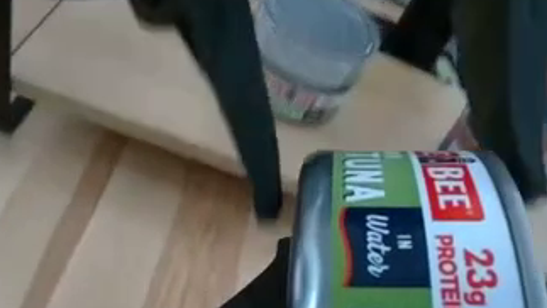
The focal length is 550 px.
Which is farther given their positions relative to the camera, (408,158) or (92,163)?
(92,163)

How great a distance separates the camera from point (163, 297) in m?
0.309

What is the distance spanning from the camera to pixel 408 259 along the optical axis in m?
0.075

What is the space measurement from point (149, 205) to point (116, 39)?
11.4 cm

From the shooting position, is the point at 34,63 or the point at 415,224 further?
the point at 34,63

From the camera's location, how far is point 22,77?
0.323m

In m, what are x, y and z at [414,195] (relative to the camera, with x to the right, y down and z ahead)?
(0.022, 0.007, 0.084)

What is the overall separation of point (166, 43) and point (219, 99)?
0.288 meters

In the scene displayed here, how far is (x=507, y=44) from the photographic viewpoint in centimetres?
12.3

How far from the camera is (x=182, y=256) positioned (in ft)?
1.088

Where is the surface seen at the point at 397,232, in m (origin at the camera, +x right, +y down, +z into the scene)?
(0.018, 0.012, 0.079)

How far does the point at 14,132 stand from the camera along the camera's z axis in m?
0.352

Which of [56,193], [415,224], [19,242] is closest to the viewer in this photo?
[415,224]

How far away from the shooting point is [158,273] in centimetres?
31.8

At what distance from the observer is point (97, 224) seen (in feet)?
1.076

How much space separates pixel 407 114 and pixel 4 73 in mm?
286

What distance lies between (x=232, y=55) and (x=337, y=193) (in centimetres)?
4.8
